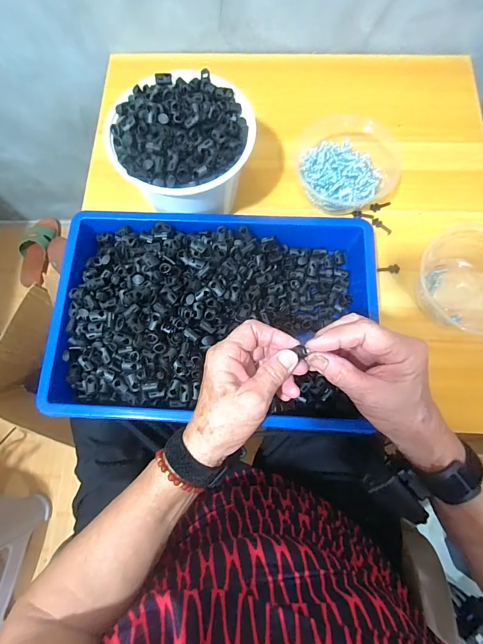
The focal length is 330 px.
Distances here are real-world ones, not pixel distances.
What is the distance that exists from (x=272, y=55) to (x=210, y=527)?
2.332 ft

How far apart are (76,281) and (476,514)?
0.472 metres

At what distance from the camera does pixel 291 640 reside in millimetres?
230

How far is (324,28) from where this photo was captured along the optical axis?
530 mm

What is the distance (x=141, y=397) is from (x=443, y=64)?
0.671 metres

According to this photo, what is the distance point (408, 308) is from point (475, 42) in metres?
0.470

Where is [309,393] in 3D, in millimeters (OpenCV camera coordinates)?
(77, 81, 370)

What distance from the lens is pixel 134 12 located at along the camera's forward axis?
0.510 m

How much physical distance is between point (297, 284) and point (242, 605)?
0.329m

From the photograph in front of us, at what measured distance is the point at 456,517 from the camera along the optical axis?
0.970 ft

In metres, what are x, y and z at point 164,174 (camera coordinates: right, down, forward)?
(-0.085, -0.161, 0.359)

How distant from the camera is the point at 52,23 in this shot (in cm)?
52.8

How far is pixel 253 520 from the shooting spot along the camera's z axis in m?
0.353

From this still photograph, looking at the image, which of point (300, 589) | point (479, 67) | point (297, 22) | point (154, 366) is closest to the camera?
point (300, 589)

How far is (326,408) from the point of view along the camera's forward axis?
0.365m

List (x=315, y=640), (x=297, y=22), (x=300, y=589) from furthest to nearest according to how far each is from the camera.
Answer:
(x=297, y=22), (x=300, y=589), (x=315, y=640)

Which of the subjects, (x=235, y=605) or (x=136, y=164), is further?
(x=136, y=164)

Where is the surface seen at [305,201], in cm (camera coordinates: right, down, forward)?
(9.3, -17.6, 48.6)

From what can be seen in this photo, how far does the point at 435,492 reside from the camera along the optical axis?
0.968 feet

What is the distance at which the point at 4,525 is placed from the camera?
702 millimetres

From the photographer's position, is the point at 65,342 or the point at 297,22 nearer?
the point at 65,342

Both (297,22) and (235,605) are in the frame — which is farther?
(297,22)

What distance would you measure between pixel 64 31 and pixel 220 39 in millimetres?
256
